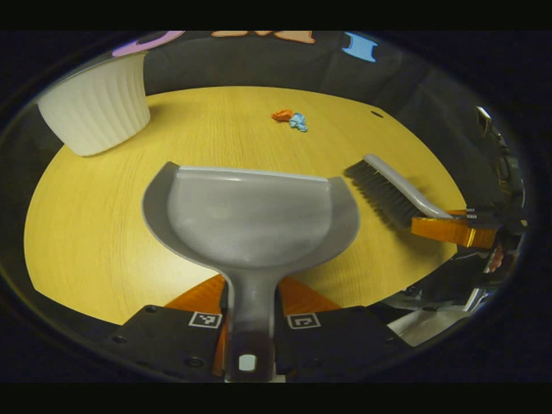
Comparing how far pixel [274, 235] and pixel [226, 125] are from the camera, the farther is pixel [226, 125].
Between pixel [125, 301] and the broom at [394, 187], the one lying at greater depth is the broom at [394, 187].
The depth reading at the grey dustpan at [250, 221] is 7.1 inches.
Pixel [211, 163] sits 9.9 inches from the camera.
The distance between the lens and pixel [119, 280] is 5.2 inches.
